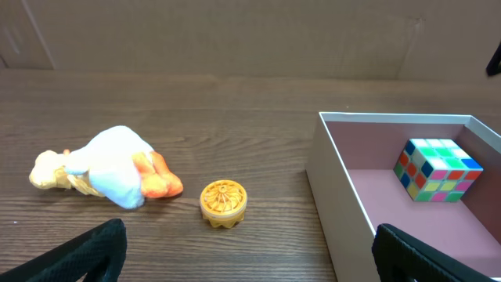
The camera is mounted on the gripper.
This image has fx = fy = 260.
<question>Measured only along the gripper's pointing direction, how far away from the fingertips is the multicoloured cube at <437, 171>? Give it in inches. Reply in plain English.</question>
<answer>Measured along the approach axis, the fingertips are short of the multicoloured cube at <437, 171> by 6.6 inches.</answer>
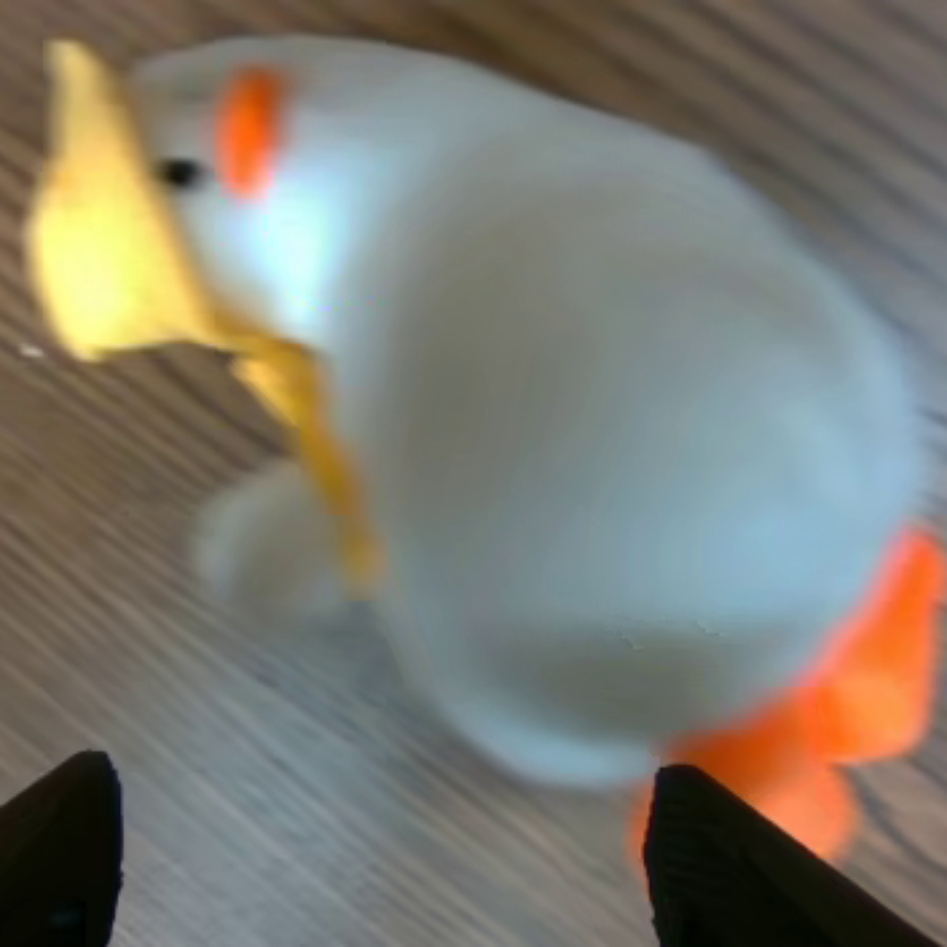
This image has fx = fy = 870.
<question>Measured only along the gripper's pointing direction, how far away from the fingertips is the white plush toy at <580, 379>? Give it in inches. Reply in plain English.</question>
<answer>Measured along the approach axis, the fingertips are short of the white plush toy at <580, 379> by 1.0 inches.</answer>
